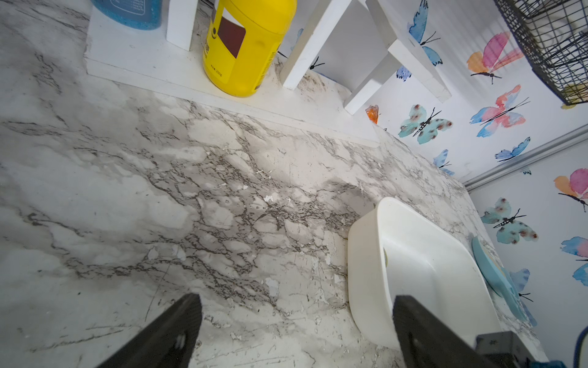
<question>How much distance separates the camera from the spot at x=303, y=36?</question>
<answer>28.8 centimeters</answer>
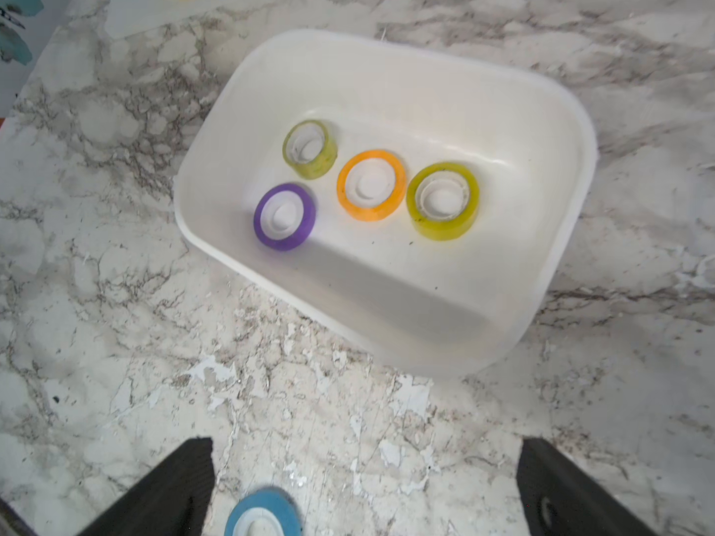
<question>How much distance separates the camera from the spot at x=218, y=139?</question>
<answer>25.3 centimeters</answer>
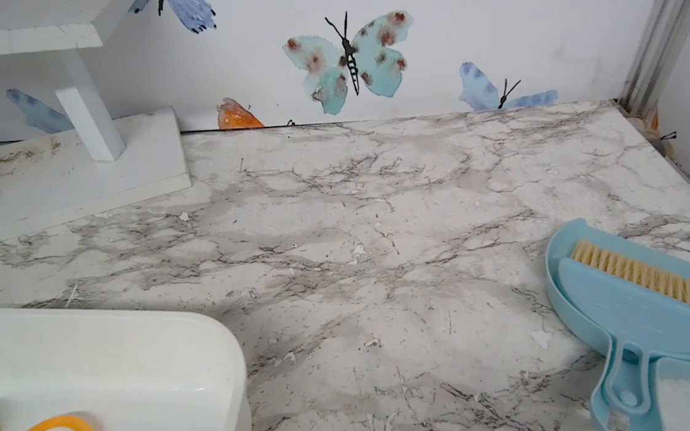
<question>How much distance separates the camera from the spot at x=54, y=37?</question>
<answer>32.7 centimeters</answer>
